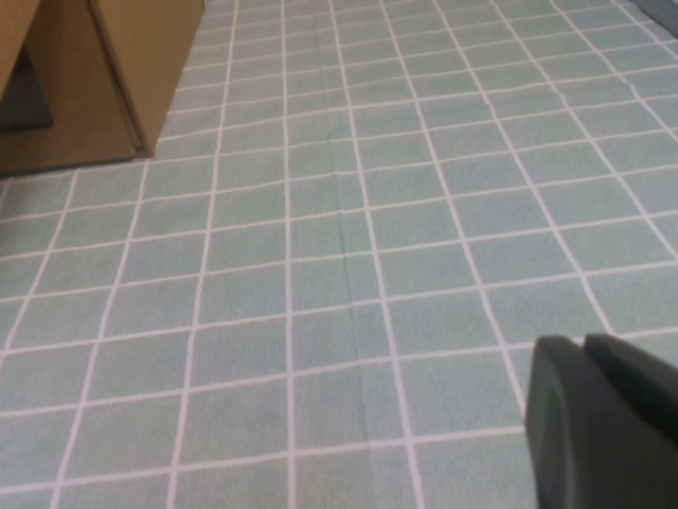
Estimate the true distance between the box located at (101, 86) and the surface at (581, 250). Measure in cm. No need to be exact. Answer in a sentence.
In the real scene, the box located at (101, 86) and the surface at (581, 250) are separated by 29 cm, point to point.
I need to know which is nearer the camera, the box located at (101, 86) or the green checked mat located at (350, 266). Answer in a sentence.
Looking at the box located at (101, 86) and the green checked mat located at (350, 266), the camera sits closer to the green checked mat.
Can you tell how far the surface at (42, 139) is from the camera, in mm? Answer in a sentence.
Relative to the camera, the surface at (42, 139) sits at a depth of 412 mm.
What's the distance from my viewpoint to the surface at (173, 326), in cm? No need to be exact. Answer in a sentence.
Relative to the camera, the surface at (173, 326) sits at a depth of 31 cm.
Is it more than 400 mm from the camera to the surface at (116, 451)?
No.
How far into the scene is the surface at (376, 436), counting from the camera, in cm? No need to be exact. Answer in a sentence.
The z-distance from the camera to the surface at (376, 436) is 25 cm.
